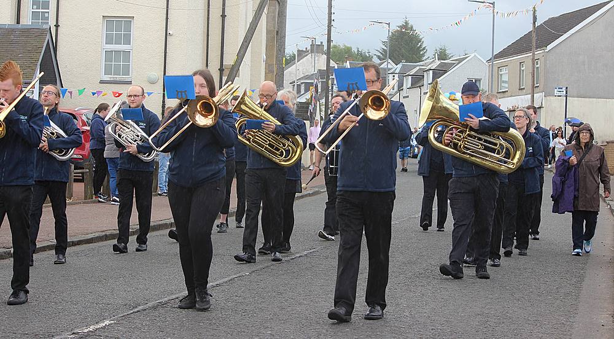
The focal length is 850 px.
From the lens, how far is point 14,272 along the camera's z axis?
284 inches

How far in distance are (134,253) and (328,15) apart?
32099 millimetres

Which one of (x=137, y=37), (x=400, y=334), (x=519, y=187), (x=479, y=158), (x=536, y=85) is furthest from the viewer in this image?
(x=536, y=85)

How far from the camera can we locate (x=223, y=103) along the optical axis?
288 inches

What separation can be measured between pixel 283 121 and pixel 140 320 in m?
4.09

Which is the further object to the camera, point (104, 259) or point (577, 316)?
point (104, 259)

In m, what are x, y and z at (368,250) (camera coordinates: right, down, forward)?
(0.50, 0.66, 6.91)

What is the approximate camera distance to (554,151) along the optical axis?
37500mm

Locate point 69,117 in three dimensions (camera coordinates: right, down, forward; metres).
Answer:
(-2.68, -0.59, 9.61)

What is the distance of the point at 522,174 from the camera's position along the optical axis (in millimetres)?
11234

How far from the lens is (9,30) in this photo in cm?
2416

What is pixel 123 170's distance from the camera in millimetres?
10586

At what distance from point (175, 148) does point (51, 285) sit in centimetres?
210

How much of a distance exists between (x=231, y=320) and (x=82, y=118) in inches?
633

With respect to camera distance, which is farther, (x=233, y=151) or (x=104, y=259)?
(x=233, y=151)

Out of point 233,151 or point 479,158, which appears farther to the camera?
point 233,151

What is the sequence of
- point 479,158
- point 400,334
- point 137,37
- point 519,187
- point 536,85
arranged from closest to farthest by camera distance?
point 400,334, point 479,158, point 519,187, point 137,37, point 536,85

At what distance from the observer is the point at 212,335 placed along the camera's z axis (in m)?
6.09

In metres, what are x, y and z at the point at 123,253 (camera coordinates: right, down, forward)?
(-2.28, 1.05, 10.59)

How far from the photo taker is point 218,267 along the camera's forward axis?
30.9 ft

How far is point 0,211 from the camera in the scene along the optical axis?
759cm

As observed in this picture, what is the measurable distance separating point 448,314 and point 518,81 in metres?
49.2

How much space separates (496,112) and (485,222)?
1187 millimetres
